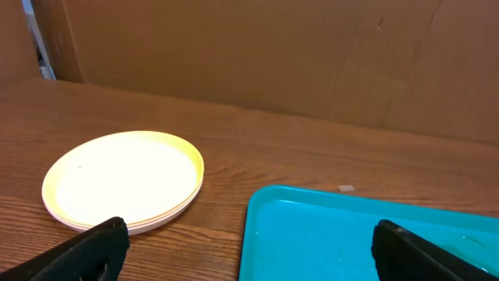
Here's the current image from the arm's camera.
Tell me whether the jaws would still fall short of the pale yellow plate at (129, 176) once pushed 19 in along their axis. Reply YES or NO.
NO

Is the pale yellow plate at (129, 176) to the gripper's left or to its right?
left

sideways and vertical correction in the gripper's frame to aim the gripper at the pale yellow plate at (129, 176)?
6.5 in left, 4.8 in down

